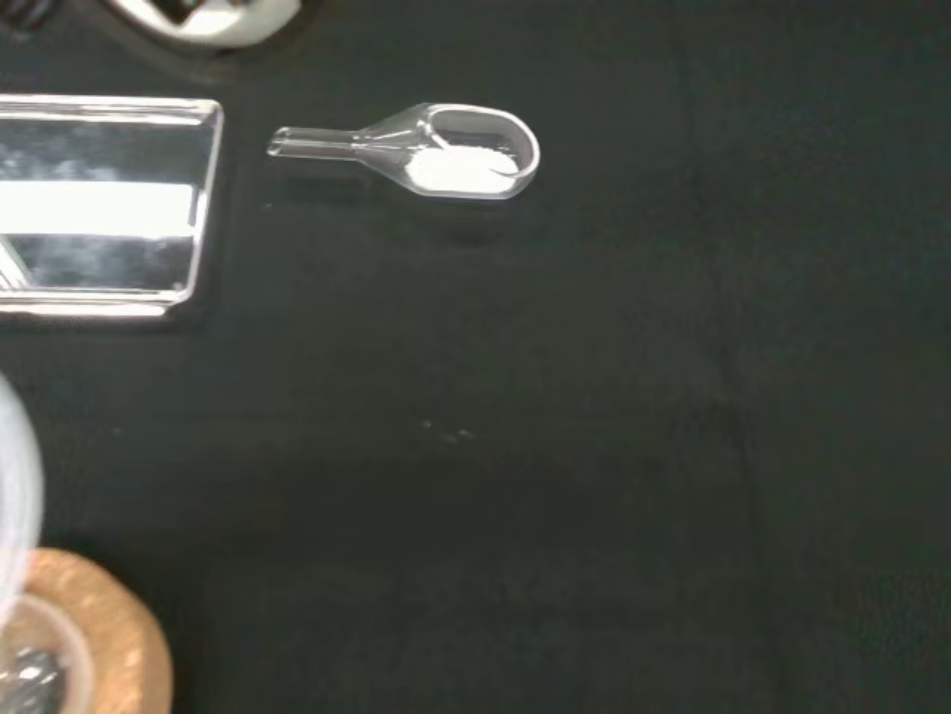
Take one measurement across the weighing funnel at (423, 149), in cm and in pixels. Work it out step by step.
Real span: about 11.0 cm
Opposite edges: (271, 142), (540, 155)
Apparent span = sqrt((540 - 271)^2 + (155 - 142)^2) = 269 px
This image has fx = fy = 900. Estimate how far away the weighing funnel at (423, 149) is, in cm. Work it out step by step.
Distance from the camera = focal length * real span / apparent span = 900 * 11.0 / 269 = 36.8 cm
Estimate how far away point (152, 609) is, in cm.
28.7
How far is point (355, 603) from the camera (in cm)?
29.0
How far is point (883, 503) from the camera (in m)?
0.313
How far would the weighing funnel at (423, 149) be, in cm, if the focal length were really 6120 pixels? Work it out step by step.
Distance from the camera = focal length * real span / apparent span = 6120 * 11.0 / 269 = 250.3 cm
